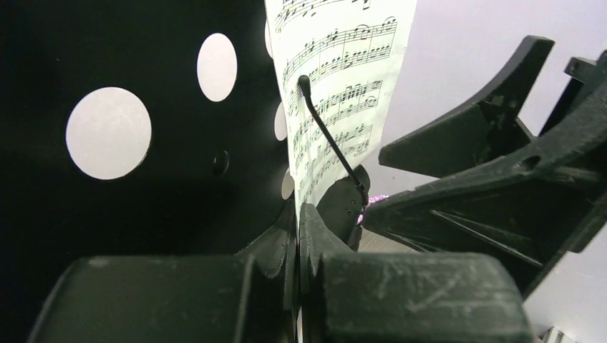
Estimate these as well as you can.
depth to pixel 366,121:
24.5 centimetres
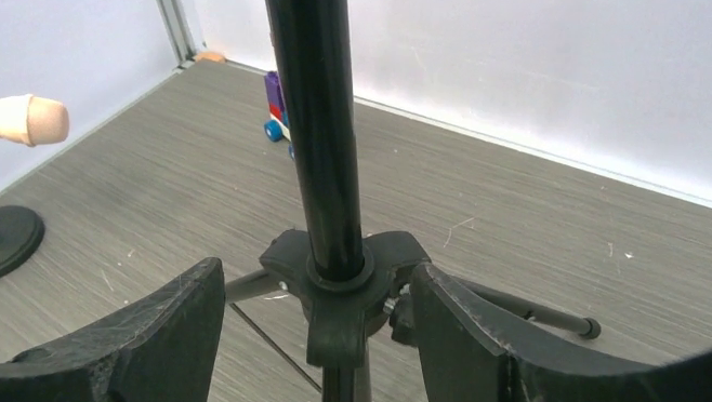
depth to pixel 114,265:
49.8 centimetres
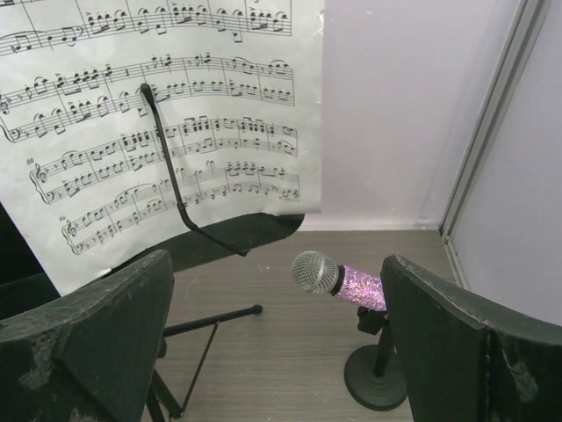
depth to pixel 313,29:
18.7 centimetres
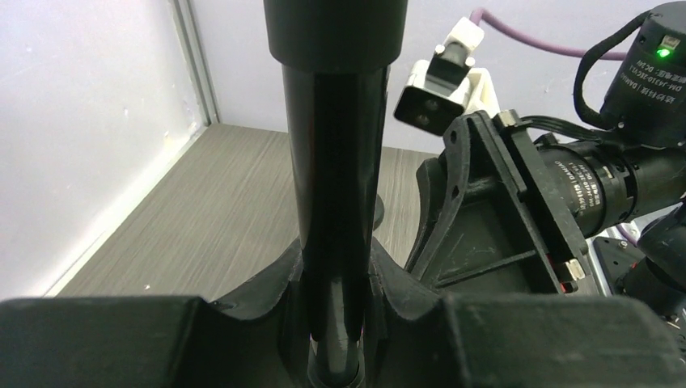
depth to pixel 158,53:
58.8 centimetres
